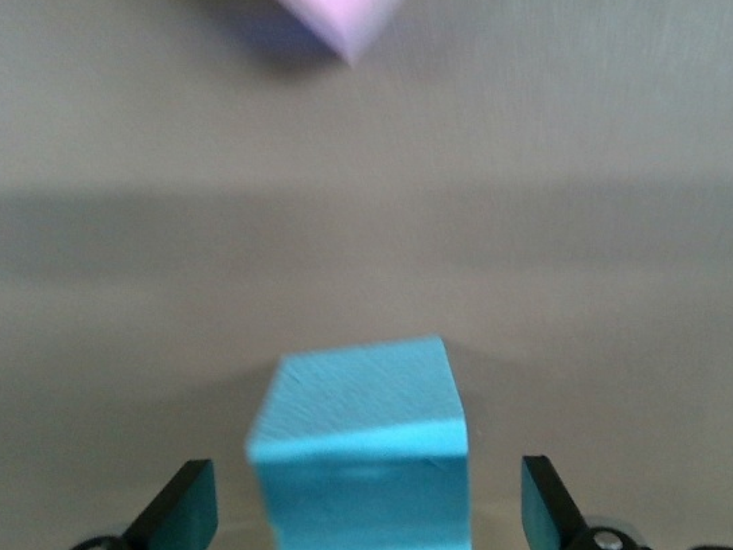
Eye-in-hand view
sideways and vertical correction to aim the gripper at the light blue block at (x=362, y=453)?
Left by 0.0 centimeters and up by 1.9 centimeters.
